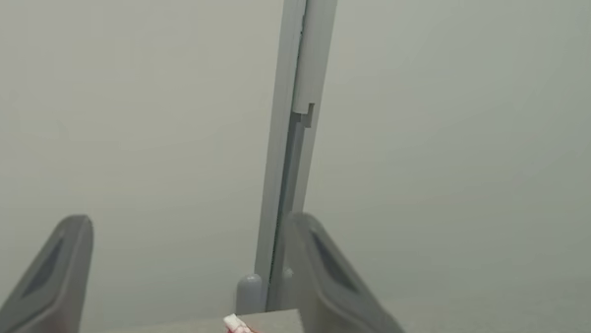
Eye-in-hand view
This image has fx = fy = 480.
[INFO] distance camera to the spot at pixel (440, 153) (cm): 78.7
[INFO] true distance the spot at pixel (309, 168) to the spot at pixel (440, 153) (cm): 21.2
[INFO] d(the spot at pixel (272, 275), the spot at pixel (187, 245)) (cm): 14.6
